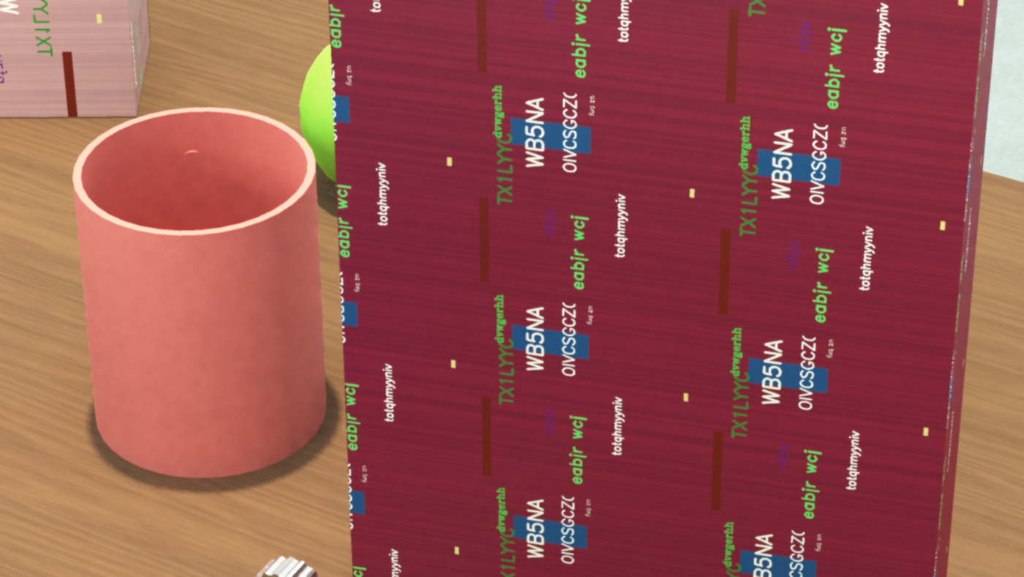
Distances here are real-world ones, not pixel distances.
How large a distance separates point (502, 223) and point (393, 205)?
1.44 inches

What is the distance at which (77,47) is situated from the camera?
145.9 centimetres

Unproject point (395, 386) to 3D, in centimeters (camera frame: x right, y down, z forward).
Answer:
(-3.9, 3.3, 109.7)

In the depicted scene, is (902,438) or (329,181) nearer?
(902,438)

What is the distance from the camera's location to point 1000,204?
4.641 ft

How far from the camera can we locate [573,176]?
1.032 metres

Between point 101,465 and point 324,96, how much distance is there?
0.210 m

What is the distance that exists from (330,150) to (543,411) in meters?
0.329

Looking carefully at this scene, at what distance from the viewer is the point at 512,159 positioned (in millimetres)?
1034

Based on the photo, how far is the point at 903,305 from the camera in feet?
3.372

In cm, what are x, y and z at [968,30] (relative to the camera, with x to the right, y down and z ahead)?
(13.7, -7.7, 96.8)

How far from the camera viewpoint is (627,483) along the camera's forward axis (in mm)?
1094

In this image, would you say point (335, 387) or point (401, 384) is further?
point (335, 387)

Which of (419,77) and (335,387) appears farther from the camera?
(335,387)

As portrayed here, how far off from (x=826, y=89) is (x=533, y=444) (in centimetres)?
17.8

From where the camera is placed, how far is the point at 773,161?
101.0cm

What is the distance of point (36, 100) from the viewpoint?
1.474 m
